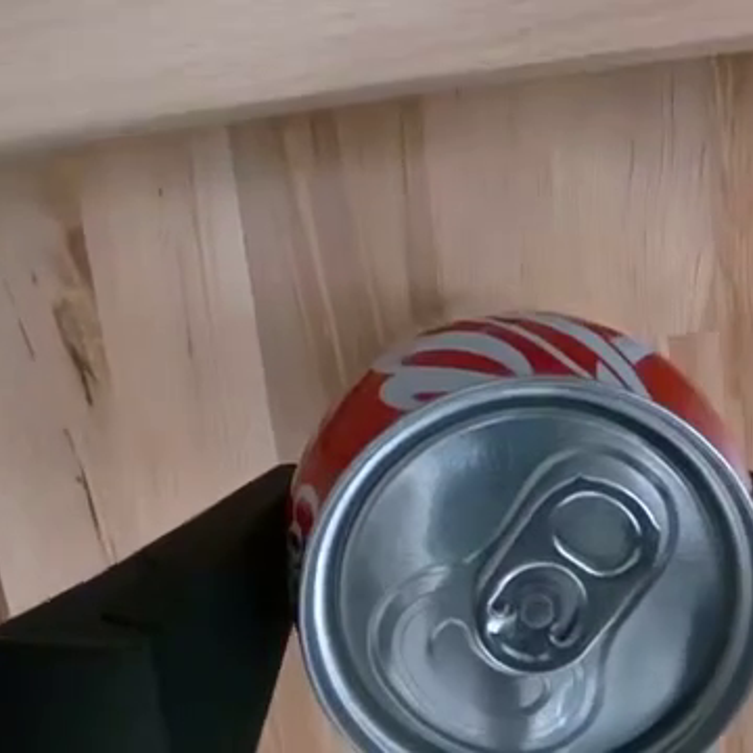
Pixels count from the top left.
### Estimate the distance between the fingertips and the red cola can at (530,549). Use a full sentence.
From the end effector fingertips to the red cola can at (530,549) it is 0.031 m.

